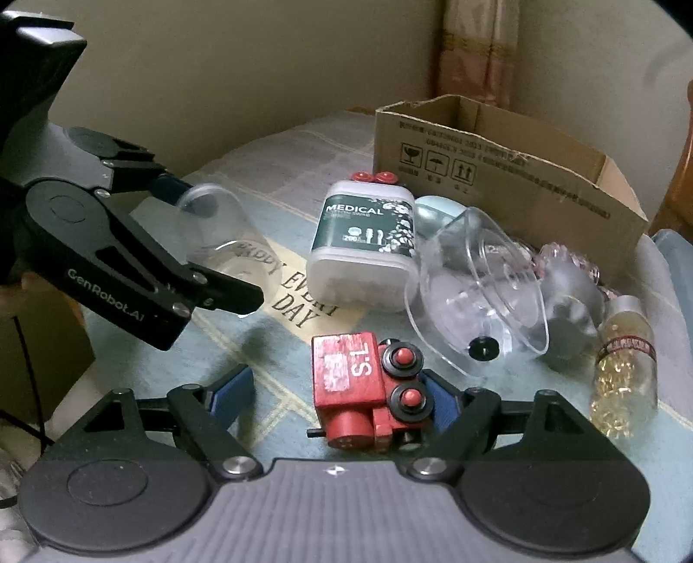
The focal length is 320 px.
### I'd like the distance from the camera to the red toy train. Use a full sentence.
The distance from the camera to the red toy train is 12.4 centimetres.

